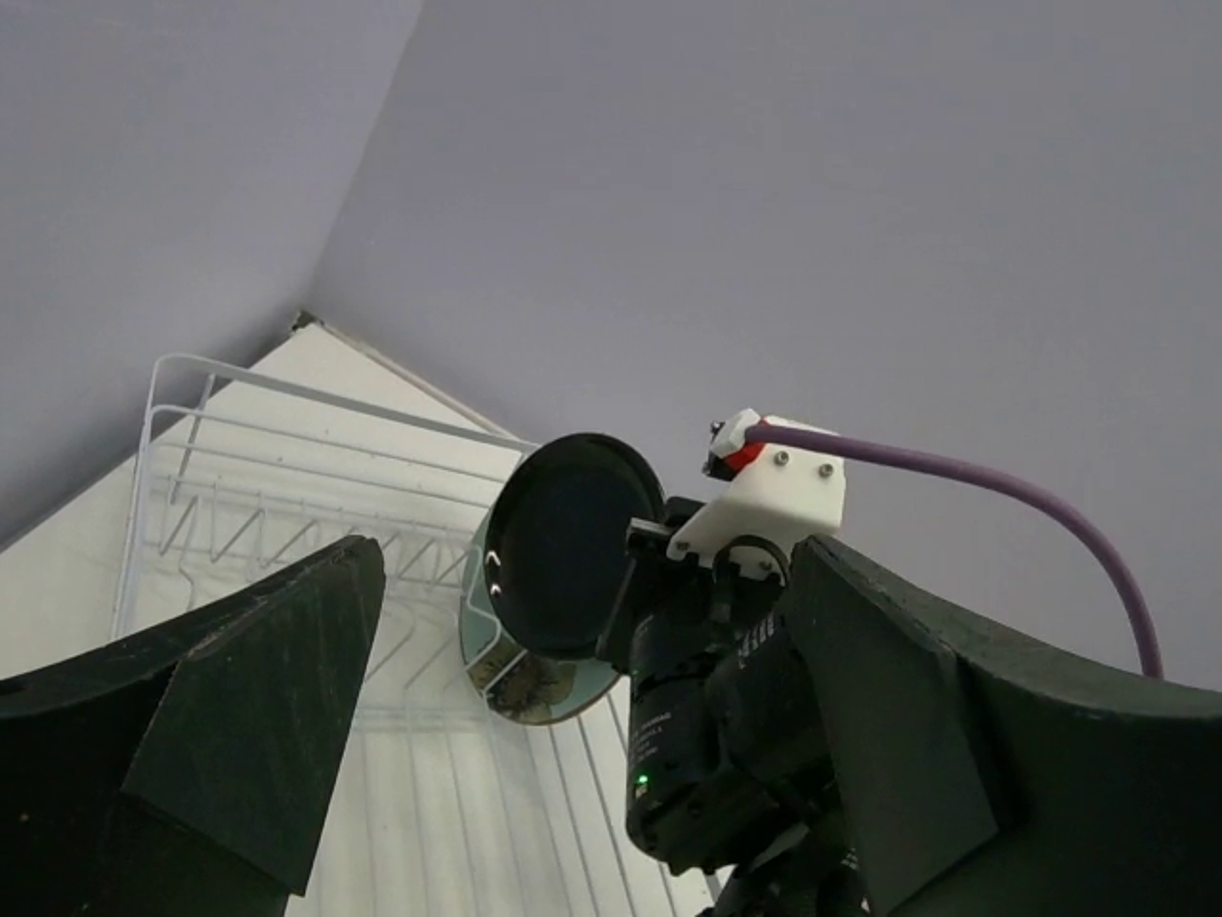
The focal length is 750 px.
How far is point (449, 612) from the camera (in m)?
0.590
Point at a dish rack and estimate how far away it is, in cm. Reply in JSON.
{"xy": [472, 812], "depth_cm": 48.0}
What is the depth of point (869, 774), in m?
0.110
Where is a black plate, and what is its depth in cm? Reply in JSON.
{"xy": [558, 526], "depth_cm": 51.5}
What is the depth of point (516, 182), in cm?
69.2
